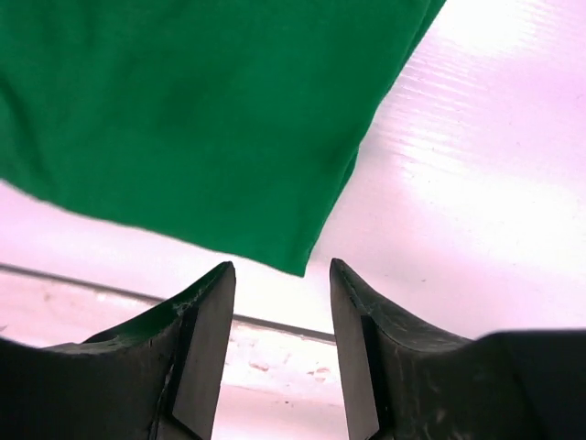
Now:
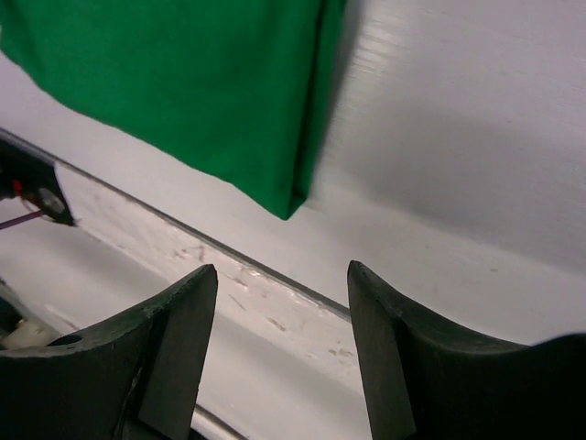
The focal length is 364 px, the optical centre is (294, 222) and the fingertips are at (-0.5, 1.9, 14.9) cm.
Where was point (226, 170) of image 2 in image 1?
[249, 248]
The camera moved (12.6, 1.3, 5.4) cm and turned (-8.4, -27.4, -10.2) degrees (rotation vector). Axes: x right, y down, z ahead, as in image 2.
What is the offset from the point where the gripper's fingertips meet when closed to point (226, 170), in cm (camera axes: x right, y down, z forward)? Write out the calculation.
Same point in image 1: (249, 248)
Lens distortion: small
Corrected for the turn = (249, 248) rotated by (8.4, 27.4, 10.2) degrees = (429, 201)
Shift in x = 429 − 226 = 203 px
Pixels from centre = 429 − 294 = 135 px
Depth = (focal length × move right − pixels from centre × move ahead) ÷ shift = (364 × 12.6 − 135 × 5.4) ÷ 203 = (4586.4 − 729) ÷ 203 = 3857.4 ÷ 203 = 19.0 cm
Right of the camera = (x − centre x) × depth ÷ focal length = (226 − 294) × 19.0 ÷ 364 = -3.5 cm
Down from the camera = (y − centre y) × depth ÷ focal length = (170 − 222) × 19.0 ÷ 364 = -2.7 cm
Offset = (right, down, depth) − fingertips = (-3.5, -2.7, 19.0) − (-0.5, 1.9, 14.9) = (-3.0, -4.6, 4.1) cm
Between the fingers? no
